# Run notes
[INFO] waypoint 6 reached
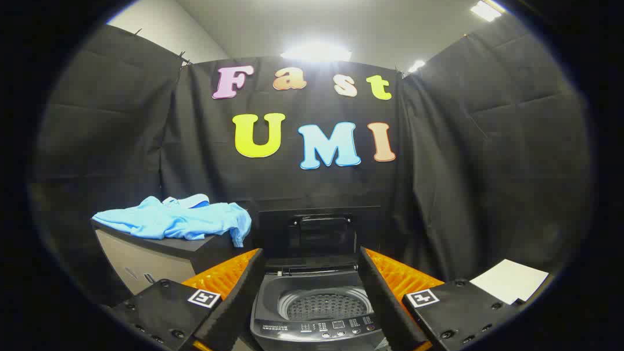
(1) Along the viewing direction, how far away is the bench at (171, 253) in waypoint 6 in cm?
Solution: 22.6 cm
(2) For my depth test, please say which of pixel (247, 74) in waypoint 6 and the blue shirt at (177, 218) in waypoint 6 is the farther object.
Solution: Pixel (247, 74) in waypoint 6
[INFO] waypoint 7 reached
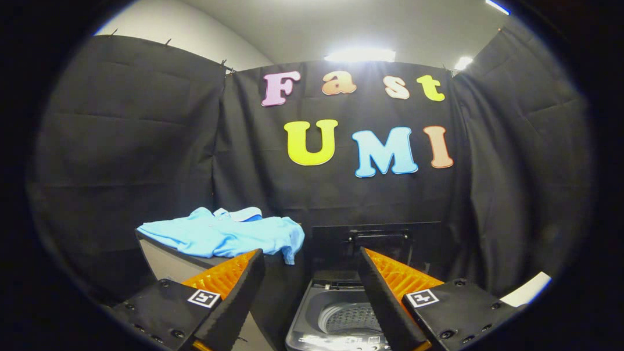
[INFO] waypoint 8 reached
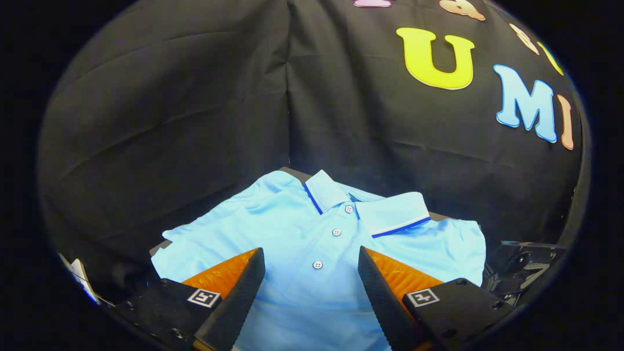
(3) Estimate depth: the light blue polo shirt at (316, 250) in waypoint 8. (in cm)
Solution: 17.4 cm
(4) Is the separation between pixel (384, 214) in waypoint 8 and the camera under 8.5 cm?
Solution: No
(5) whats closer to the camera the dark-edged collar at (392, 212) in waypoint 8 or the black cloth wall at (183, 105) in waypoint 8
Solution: The dark-edged collar
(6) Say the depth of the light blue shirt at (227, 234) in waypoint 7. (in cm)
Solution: 35.4 cm
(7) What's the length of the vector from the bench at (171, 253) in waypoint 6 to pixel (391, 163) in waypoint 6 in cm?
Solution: 122.0 cm
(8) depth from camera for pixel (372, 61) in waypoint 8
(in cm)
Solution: 60.4 cm
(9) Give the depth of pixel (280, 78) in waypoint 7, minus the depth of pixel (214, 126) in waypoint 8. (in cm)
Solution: 61.4 cm
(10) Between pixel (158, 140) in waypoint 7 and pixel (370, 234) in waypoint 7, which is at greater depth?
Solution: Pixel (158, 140) in waypoint 7
